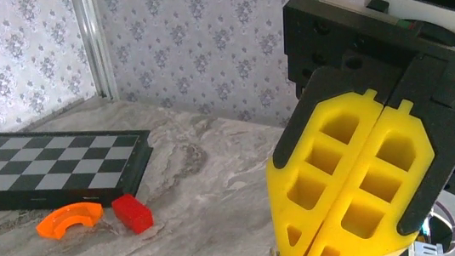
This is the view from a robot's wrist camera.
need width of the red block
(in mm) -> 36 mm
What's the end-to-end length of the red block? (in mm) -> 66 mm
